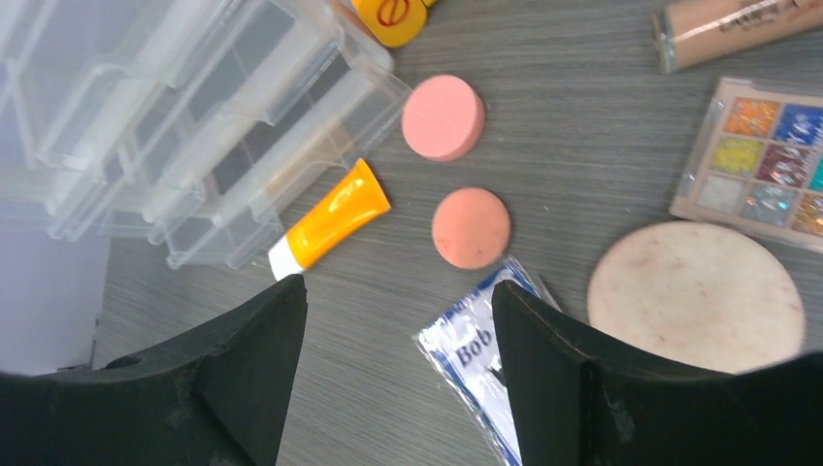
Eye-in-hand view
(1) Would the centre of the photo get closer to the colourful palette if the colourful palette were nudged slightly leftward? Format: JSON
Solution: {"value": "yes"}
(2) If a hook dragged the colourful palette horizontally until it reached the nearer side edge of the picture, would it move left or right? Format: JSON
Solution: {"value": "right"}
